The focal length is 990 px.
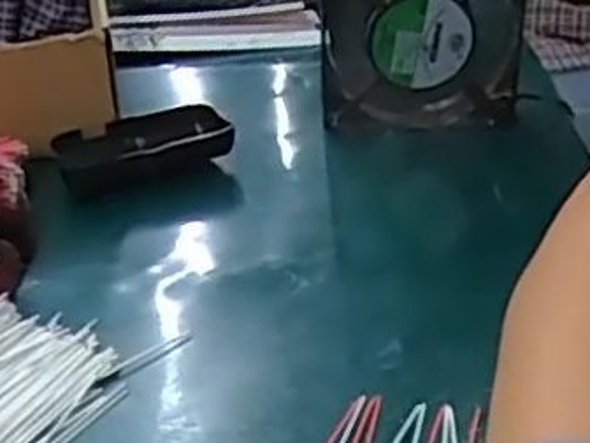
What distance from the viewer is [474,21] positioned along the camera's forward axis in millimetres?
615

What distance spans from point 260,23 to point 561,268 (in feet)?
1.532

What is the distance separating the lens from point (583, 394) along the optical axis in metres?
0.345

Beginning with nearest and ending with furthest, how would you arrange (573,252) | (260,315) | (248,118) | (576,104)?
1. (573,252)
2. (260,315)
3. (248,118)
4. (576,104)

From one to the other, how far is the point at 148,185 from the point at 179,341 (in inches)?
5.99

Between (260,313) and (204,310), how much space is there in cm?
2.7

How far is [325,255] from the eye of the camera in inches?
20.20

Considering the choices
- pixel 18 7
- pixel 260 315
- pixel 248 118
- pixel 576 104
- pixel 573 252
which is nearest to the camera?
pixel 573 252

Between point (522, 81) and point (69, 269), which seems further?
point (522, 81)

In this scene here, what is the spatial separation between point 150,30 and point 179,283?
35.6cm

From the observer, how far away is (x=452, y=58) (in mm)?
625

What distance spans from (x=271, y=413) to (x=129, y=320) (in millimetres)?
96

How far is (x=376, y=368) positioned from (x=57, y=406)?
5.45 inches

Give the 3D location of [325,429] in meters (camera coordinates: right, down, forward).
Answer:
(0.012, 0.084, 0.399)

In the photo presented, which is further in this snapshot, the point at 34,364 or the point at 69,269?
the point at 69,269

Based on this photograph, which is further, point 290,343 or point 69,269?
point 69,269

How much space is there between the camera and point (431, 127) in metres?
0.645

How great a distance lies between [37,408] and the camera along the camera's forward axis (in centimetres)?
40.5

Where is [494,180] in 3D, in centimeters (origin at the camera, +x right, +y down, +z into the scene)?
(12.5, -2.6, 65.1)

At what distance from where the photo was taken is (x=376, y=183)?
64.2 cm

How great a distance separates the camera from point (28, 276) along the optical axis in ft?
1.642

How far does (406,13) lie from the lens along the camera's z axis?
23.79 inches

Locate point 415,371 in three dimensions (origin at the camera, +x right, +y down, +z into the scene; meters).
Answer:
(0.051, 0.065, 0.431)
